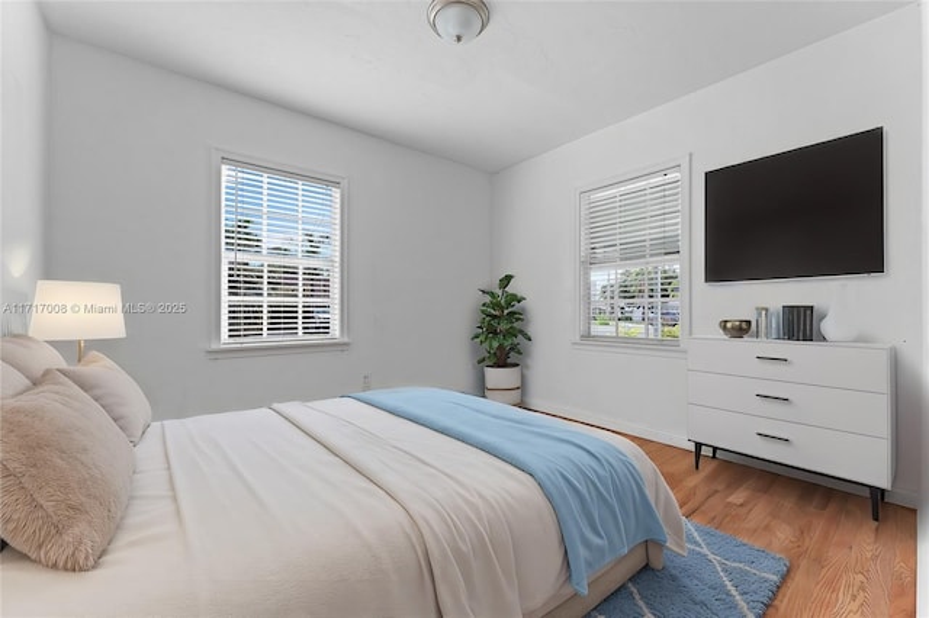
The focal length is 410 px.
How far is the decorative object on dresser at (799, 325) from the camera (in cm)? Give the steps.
Edges: (797, 305), (797, 340)
Real size ≈ 21.4 cm
Size in the image = 340 - 305 = 35 px
Depth = focal length * real size / size in the image = 410 * 21.4 / 35 = 250.7 cm
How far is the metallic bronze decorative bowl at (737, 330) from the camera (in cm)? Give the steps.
Edges: (719, 328), (751, 328)
Real size ≈ 21.0 cm
Size in the image = 751 - 719 = 32 px
Depth = focal length * real size / size in the image = 410 * 21.0 / 32 = 269.1 cm
